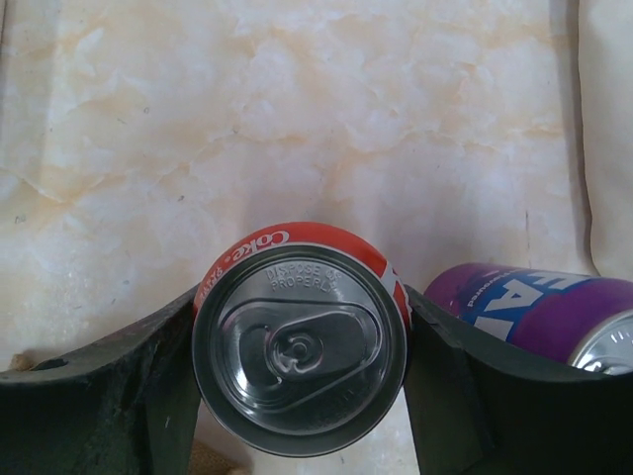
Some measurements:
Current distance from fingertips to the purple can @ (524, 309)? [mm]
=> 75
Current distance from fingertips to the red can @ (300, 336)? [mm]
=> 50
